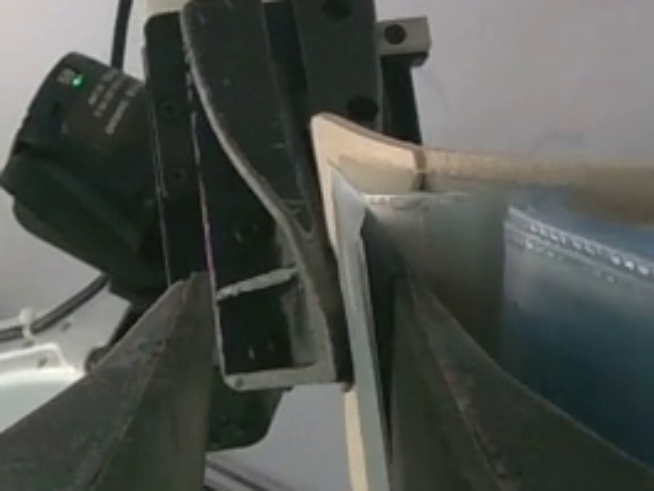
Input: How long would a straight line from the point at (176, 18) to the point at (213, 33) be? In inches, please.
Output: 0.7 in.
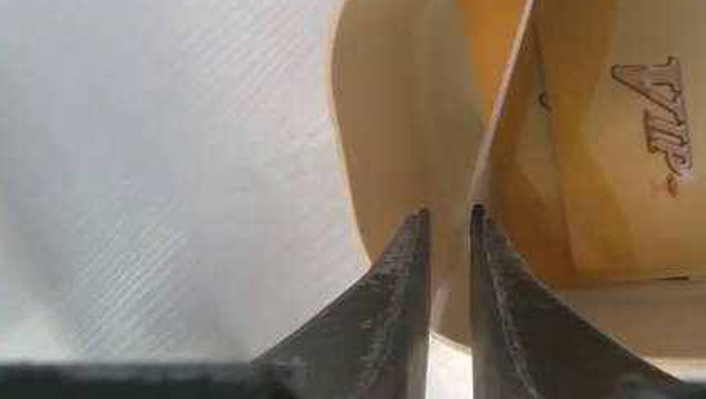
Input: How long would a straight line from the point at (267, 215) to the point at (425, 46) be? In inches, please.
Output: 3.7 in.
